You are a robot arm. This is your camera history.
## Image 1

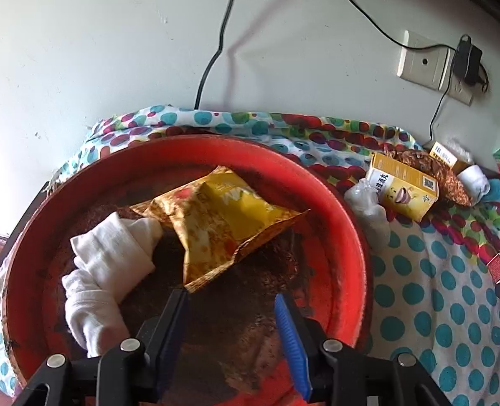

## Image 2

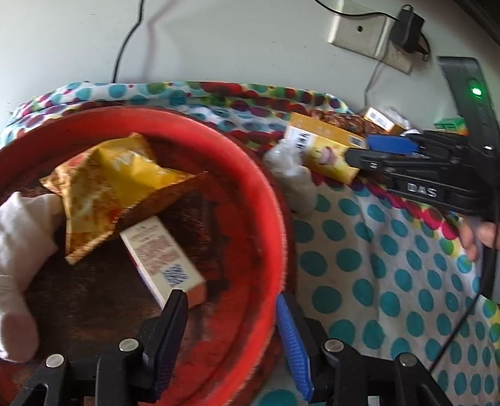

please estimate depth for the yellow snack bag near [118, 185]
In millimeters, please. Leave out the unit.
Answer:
174
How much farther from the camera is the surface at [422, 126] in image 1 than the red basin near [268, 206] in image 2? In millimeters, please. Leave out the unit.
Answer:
190
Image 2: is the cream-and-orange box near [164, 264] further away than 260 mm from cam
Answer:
Nope
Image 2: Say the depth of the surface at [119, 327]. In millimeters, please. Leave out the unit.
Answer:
137
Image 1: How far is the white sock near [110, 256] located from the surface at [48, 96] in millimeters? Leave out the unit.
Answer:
451
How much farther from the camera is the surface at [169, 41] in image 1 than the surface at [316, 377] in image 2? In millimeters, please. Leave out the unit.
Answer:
265
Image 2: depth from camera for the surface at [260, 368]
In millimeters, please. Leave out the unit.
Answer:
108
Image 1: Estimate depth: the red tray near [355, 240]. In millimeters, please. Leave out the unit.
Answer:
197
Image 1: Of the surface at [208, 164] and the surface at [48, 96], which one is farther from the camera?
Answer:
surface at [48, 96]
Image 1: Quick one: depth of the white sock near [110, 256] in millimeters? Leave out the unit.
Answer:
173
